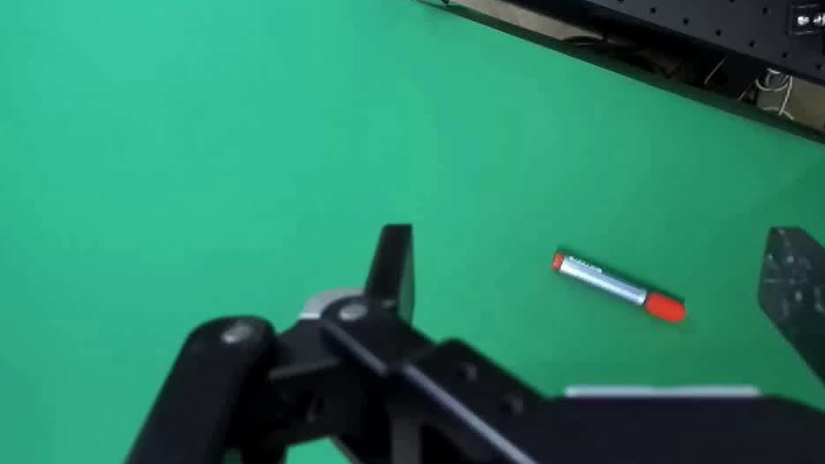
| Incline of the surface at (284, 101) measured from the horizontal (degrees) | 0 degrees |
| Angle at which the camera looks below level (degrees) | 71 degrees |
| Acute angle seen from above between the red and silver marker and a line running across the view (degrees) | 21 degrees |
